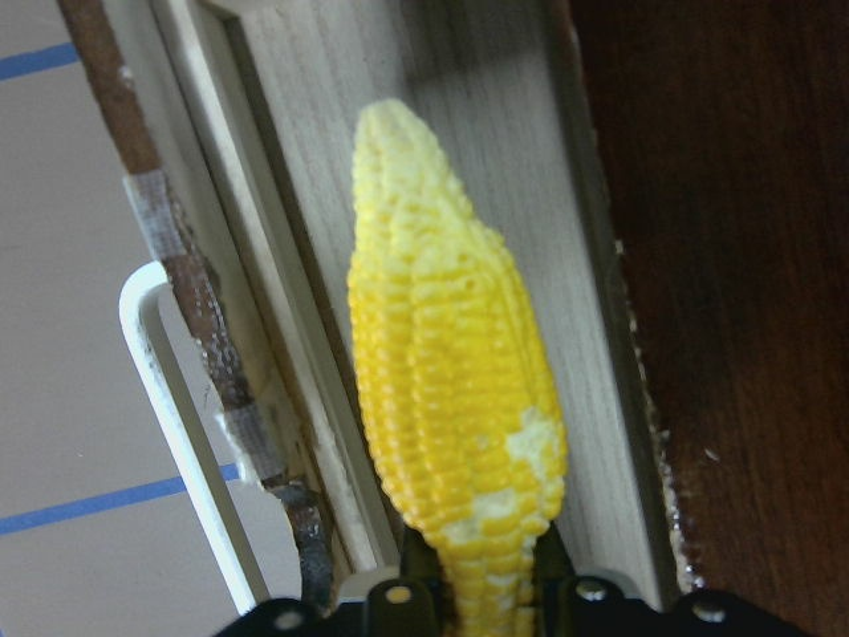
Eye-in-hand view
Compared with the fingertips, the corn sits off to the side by 0.6 cm to the left.
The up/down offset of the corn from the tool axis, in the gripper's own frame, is 4.6 cm up.
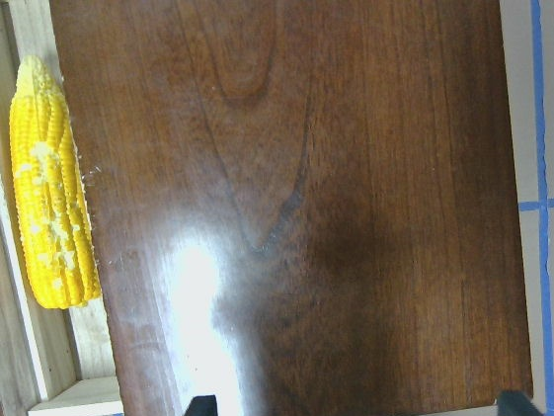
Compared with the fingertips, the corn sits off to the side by 20.2 cm to the left.
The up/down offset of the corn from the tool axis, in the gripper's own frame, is 8.0 cm up.
